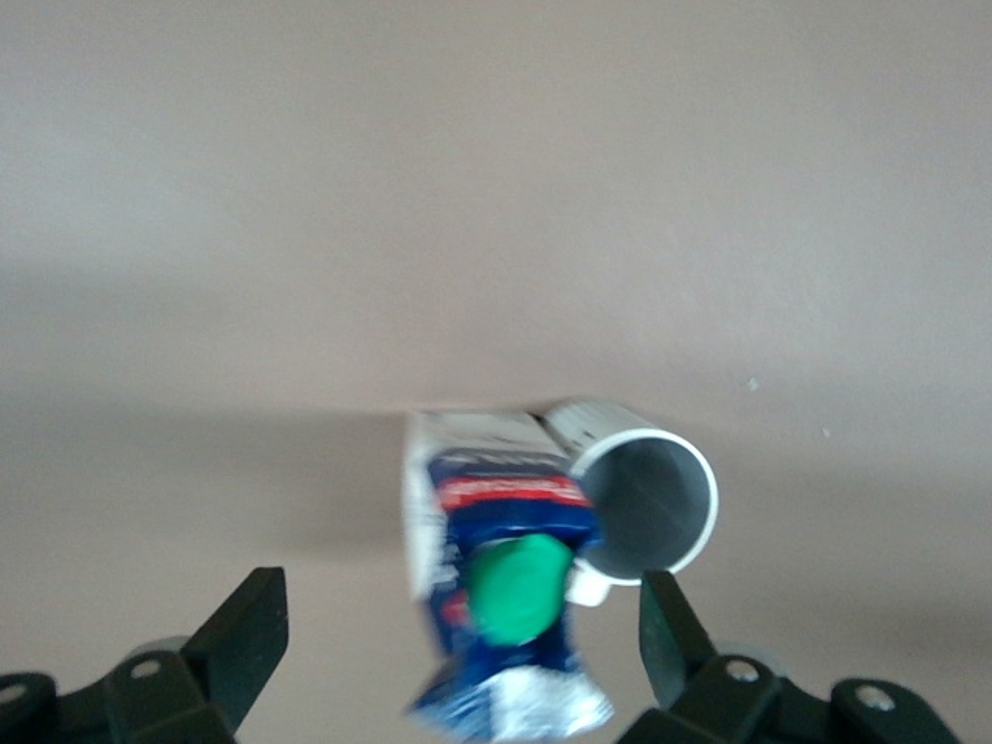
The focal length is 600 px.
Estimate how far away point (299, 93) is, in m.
0.33
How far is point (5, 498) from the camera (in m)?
0.34
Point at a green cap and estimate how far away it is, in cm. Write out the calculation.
Pixel: (518, 574)
Opposite edges: (513, 643), (523, 538)
Apparent size = √((523 − 513)² + (643 − 538)²) = 105 px
Physical size ≈ 3.8 cm
Distance from the camera = focal length × physical size ÷ apparent size = 600 × 3.8 ÷ 105 = 21.7 cm
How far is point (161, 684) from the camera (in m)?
0.10
